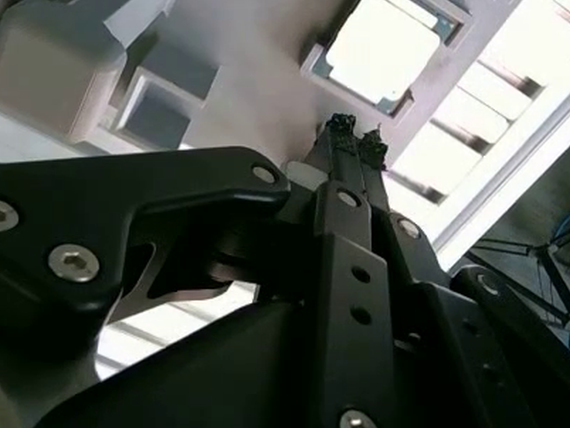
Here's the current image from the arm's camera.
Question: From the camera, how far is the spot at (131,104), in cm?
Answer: 25.4 cm

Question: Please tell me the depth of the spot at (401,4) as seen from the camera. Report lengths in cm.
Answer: 25.1 cm

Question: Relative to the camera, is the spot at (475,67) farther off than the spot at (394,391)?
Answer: Yes

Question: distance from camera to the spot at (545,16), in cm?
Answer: 26.9 cm

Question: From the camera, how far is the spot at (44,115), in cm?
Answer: 14.9 cm

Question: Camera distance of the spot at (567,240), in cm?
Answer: 126.0 cm

